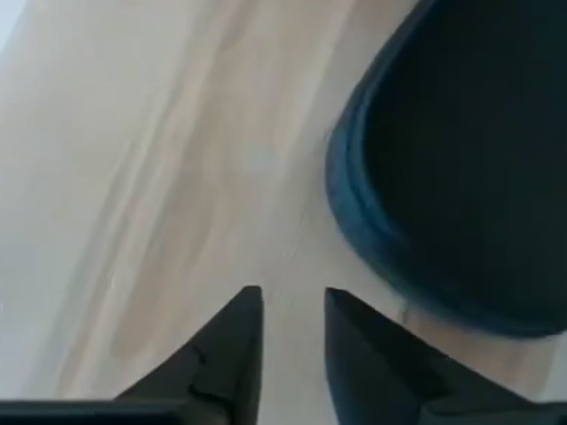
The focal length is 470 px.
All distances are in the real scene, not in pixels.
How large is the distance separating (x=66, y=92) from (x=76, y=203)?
0.108 ft

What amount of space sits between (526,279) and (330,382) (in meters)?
0.065

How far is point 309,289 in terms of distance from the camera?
0.420 feet

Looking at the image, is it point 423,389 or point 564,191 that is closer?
point 423,389

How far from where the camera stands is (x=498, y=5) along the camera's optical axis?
5.43 inches

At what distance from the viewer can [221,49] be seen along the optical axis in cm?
13.7

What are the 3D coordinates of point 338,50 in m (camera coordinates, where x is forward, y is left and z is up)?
(0.139, -0.016, 0.048)

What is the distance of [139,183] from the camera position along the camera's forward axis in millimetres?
129

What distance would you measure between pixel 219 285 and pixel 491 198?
0.078 metres

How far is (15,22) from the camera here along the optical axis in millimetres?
133

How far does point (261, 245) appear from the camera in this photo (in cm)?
12.9

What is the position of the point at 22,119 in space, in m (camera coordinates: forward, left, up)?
(0.129, 0.075, 0.027)

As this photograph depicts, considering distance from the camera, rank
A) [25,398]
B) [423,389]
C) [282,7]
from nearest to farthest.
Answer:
[423,389] → [25,398] → [282,7]

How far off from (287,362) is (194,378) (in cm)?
6.8

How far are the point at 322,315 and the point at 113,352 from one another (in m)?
0.058

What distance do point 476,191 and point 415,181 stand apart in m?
0.017

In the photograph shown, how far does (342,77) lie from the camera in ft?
0.453

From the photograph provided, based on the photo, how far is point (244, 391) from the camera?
64 mm

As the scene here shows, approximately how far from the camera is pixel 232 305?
9.0 cm

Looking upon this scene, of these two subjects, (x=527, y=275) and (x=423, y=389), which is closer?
(x=423, y=389)

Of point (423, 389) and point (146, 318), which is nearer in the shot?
point (423, 389)

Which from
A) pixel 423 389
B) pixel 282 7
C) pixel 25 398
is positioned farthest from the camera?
pixel 282 7

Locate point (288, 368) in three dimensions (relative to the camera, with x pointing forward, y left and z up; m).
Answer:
(0.125, -0.001, -0.042)
